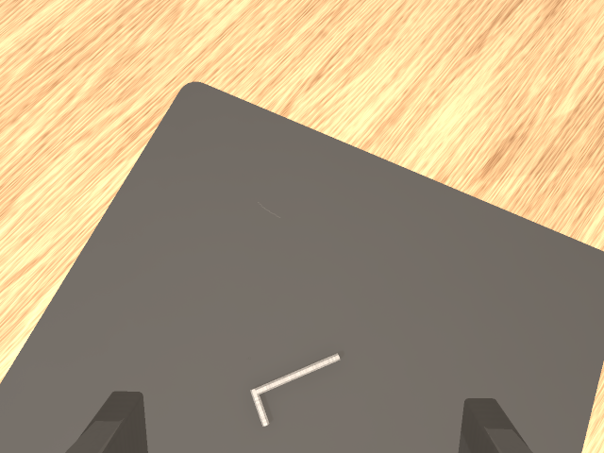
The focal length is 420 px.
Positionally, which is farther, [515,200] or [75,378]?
[515,200]

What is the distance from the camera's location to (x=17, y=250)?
0.294 metres

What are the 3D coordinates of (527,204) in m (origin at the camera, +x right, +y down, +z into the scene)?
(0.169, -0.017, 0.314)

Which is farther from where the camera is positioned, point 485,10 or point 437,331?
point 485,10

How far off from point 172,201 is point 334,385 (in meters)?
0.173

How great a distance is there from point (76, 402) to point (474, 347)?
265 mm

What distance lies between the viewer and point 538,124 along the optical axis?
332 mm

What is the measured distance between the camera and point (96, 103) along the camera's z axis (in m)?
0.326

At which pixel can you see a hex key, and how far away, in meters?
[284, 380], 0.272 meters

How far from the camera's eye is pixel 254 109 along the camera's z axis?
328mm

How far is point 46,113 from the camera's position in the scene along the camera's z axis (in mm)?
323

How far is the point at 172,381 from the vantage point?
0.274 meters

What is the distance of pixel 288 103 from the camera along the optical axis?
1.086ft

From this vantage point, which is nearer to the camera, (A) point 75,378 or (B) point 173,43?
(A) point 75,378

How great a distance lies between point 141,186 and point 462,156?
246mm

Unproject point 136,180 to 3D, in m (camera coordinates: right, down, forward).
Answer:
(-0.123, -0.034, 0.310)

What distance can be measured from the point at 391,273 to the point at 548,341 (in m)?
0.116

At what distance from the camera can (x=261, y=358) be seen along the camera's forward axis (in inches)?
10.98
